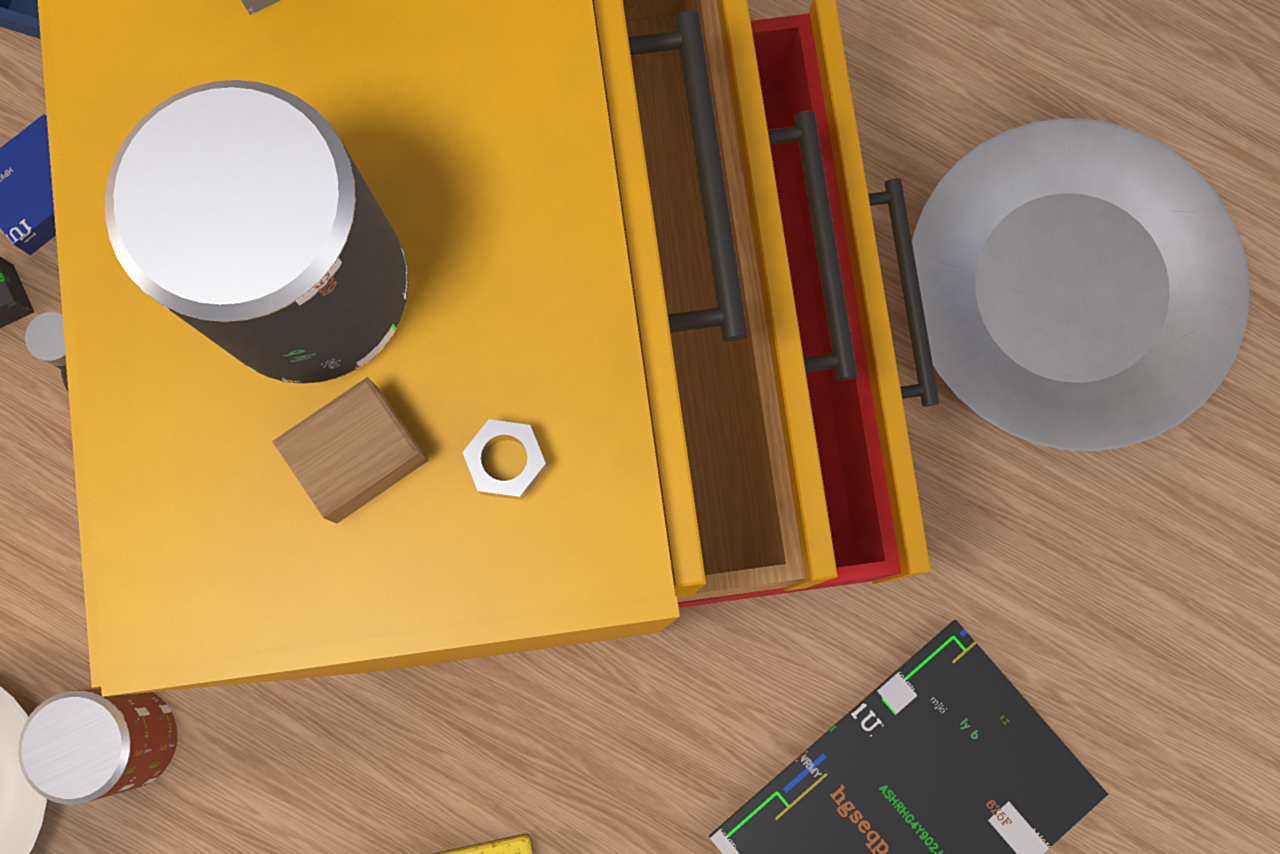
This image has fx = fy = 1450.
<question>Check: the surface at [1162, 158] nearer than 2.7 meters to camera? Reply YES or NO.</question>
<answer>YES</answer>
<question>Could you estimate how far the surface at [326, 787] is from the camera? Answer in metres. Round it.</question>
<answer>About 1.06 meters</answer>
<question>Which would the camera see as farther away: the can @ [96, 744] or the nut @ [497, 435]?</question>
<answer>The can</answer>
